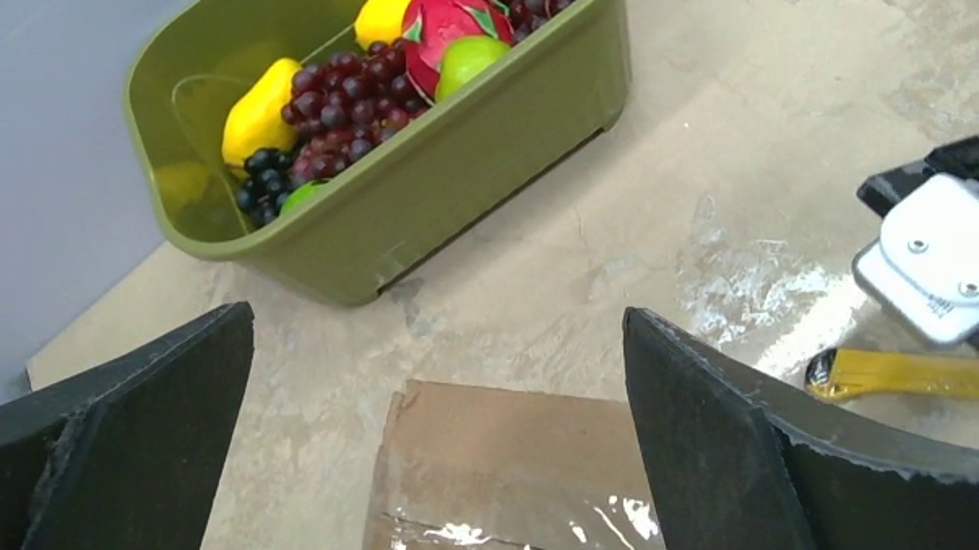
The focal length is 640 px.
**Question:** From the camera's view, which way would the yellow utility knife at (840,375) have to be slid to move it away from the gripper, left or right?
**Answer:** right

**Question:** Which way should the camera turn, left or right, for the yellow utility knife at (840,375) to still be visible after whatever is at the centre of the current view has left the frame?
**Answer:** right

